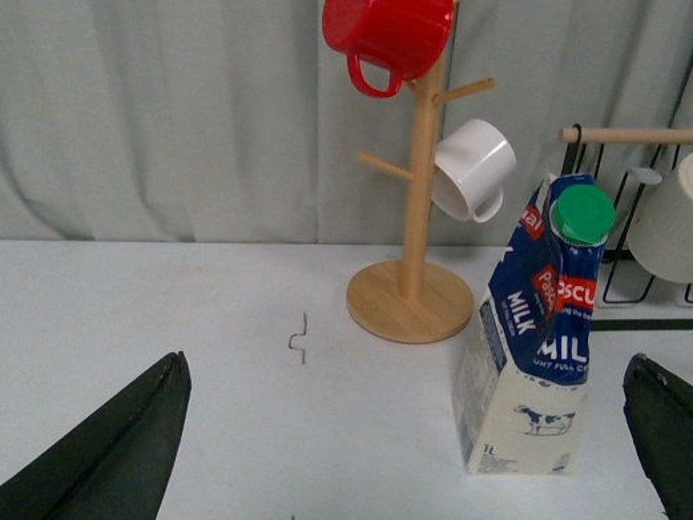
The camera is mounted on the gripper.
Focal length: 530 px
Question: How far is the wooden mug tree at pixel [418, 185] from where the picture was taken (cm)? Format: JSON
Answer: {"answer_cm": 45.2}

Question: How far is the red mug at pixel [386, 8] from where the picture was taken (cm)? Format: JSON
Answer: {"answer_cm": 33.5}

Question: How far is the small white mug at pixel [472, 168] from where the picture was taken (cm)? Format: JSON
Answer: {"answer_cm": 45.4}

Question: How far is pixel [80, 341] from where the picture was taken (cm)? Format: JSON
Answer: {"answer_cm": 48.4}

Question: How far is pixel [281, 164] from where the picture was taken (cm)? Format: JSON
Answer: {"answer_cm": 54.6}

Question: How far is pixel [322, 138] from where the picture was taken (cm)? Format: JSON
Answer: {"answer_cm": 52.0}

